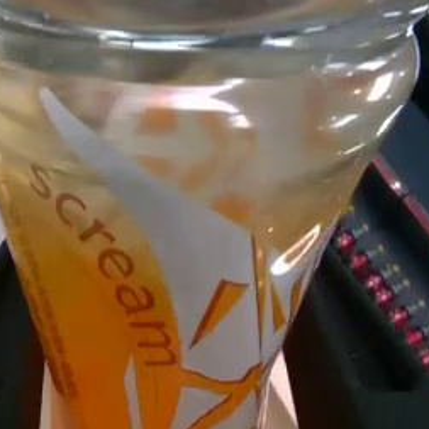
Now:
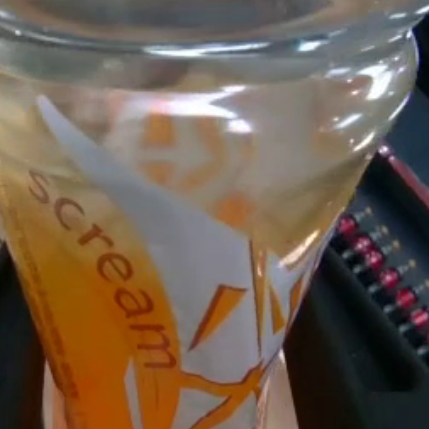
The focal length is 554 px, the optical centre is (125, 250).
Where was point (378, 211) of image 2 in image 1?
[390, 248]
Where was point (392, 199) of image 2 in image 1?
[404, 237]
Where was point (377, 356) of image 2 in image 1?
on the gripper
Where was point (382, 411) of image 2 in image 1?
on the gripper
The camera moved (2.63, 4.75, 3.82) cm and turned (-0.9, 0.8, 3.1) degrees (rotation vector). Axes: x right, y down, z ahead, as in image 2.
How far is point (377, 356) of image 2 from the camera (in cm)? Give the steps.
In image 1: it moves with the camera, so can't triangulate
Depth by eye: about 8.6 cm
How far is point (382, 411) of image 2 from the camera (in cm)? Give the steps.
In image 1: it moves with the camera, so can't triangulate
Depth by eye: about 7.5 cm
